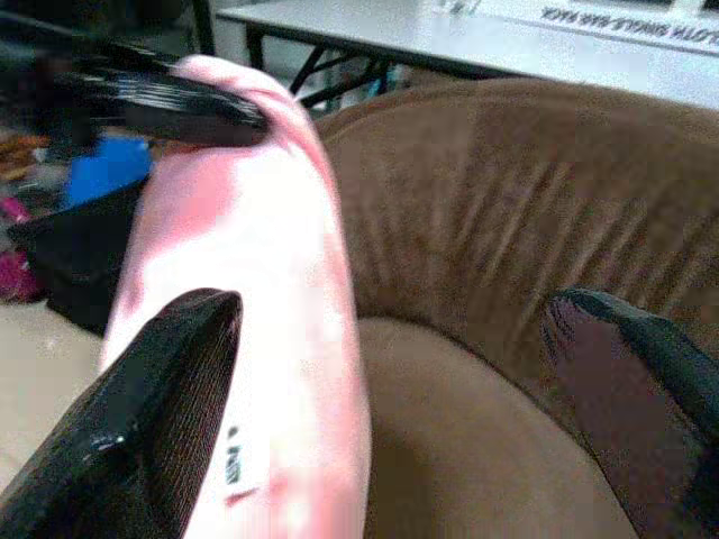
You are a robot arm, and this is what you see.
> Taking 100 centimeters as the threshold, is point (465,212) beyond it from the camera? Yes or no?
no
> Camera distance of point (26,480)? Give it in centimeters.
approximately 5.6 centimeters
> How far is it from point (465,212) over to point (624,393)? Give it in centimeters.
approximately 57.6 centimeters
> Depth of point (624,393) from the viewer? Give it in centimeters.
approximately 7.6 centimeters
